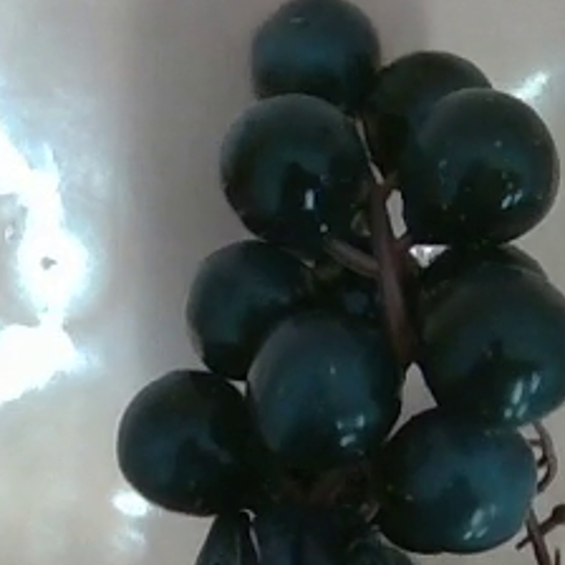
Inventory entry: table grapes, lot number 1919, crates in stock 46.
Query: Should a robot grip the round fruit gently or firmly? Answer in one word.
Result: Gently
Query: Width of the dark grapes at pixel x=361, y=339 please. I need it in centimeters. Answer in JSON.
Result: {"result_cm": 1.7}
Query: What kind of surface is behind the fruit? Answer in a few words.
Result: A shiny, pale grey surface
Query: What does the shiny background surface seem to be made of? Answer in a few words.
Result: Possibly metal, such as steel
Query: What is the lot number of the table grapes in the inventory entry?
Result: The lot number of the table grapes is 1919.
